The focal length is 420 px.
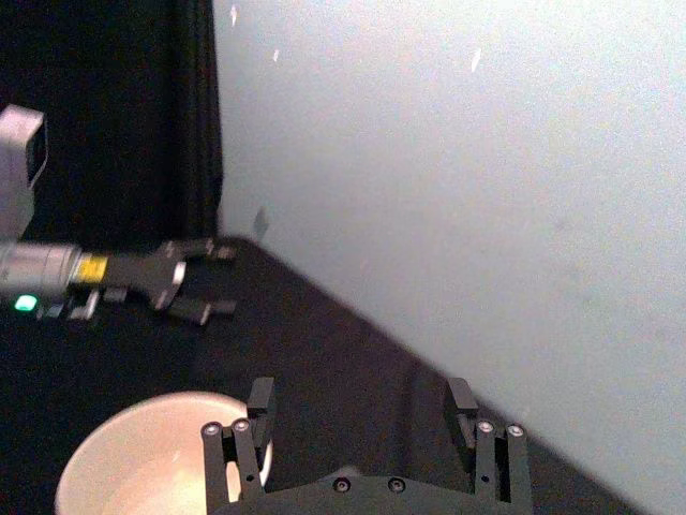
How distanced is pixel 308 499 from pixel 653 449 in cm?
39.1

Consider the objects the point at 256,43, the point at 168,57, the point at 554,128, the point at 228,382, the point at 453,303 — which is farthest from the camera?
the point at 168,57

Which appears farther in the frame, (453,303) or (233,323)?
(233,323)

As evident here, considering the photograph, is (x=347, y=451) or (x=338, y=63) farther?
(x=338, y=63)

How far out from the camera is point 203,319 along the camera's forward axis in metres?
0.387

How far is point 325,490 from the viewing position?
97mm

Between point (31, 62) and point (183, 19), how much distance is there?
12.00 inches

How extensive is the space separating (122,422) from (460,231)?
0.378m

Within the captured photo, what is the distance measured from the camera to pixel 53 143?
0.848 meters

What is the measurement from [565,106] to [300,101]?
445mm

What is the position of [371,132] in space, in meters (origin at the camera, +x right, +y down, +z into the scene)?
(0.042, -0.171, 0.577)

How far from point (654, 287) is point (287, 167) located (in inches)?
23.07

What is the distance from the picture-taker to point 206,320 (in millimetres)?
389

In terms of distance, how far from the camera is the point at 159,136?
961 millimetres

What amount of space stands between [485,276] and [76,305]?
413 mm

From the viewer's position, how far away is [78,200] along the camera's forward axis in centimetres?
90.6

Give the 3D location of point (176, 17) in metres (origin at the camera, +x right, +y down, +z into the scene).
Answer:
(-0.356, -0.519, 0.904)

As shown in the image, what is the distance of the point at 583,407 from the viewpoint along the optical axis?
0.397 metres

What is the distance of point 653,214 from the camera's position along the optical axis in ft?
1.085

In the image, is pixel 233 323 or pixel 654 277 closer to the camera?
pixel 654 277

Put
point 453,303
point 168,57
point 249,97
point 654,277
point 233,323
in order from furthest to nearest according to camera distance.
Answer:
point 168,57
point 249,97
point 233,323
point 453,303
point 654,277

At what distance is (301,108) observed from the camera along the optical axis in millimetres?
704

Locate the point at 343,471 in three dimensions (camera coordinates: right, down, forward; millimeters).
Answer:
(2, 191, 375)
